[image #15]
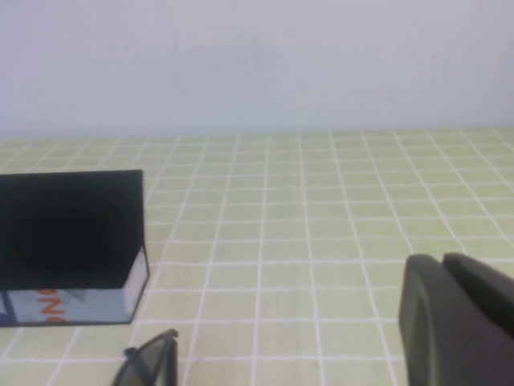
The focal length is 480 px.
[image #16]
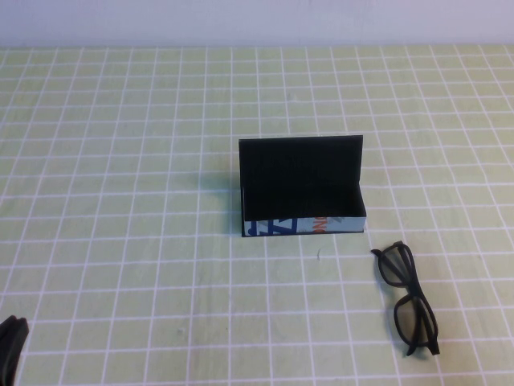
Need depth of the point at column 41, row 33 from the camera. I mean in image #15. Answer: approx. 69.8 centimeters
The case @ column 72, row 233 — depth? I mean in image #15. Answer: approx. 42.9 centimeters
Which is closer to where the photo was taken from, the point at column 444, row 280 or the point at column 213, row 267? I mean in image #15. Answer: the point at column 444, row 280
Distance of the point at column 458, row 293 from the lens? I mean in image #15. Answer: approx. 9.4 centimeters
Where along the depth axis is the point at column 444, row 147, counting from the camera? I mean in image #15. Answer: approx. 68.1 centimeters
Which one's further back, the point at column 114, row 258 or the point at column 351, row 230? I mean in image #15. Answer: the point at column 351, row 230
